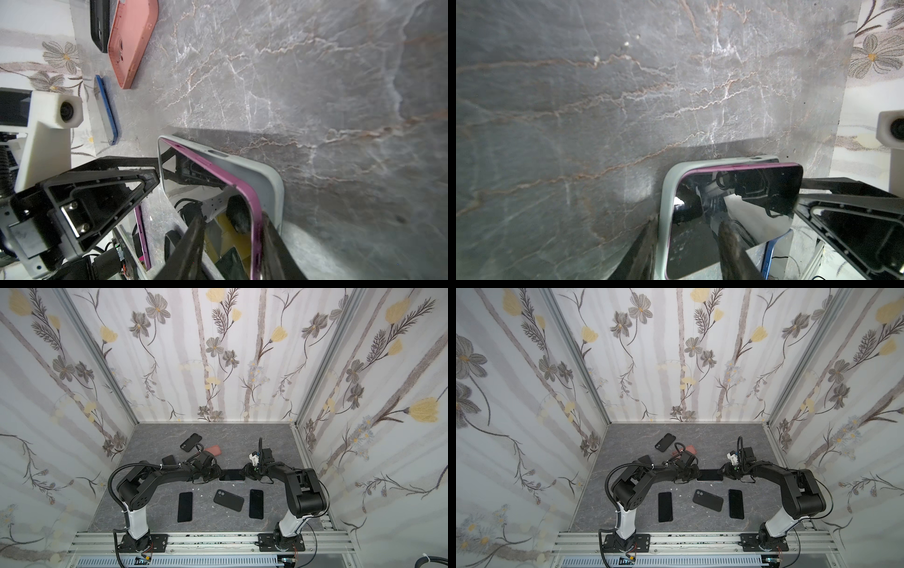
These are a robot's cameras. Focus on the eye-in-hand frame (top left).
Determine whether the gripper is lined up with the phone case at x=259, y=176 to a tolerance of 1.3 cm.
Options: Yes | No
No
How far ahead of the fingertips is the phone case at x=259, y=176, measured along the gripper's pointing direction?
0.7 in
